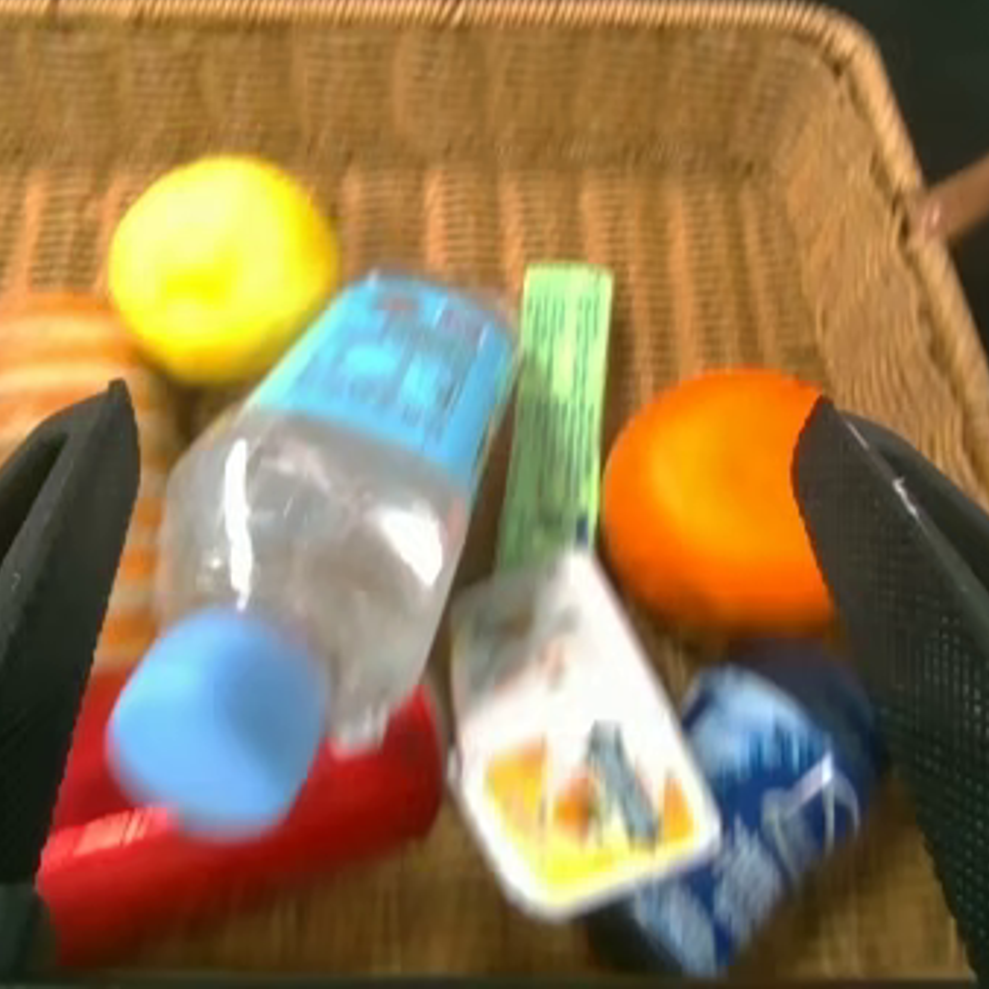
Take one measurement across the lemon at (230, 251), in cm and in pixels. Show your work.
True size ≈ 6.6 cm
Endpoints: (144, 349), (294, 181)
Apparent size = √((294 − 144)² + (349 − 181)²) = 225 px
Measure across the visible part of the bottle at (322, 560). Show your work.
True size ≈ 6.0 cm
Endpoints: (166, 513), (446, 597)
Apparent size = √((446 − 166)² + (597 − 513)²) = 292 px
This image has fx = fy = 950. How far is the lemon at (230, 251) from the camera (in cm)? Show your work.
Depth = focal length × true size / apparent size = 950 × 6.6 / 225 = 27.9 cm
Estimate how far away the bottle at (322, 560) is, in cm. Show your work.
Depth = focal length × true size / apparent size = 950 × 6.0 / 292 = 19.5 cm
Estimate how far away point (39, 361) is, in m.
0.280
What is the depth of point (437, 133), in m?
0.365
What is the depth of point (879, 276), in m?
0.296
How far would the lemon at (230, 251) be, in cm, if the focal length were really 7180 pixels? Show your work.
Depth = focal length × true size / apparent size = 7180 × 6.6 / 225 = 210.6 cm
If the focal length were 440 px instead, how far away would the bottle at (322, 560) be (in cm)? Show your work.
Depth = focal length × true size / apparent size = 440 × 6.0 / 292 = 9.0 cm
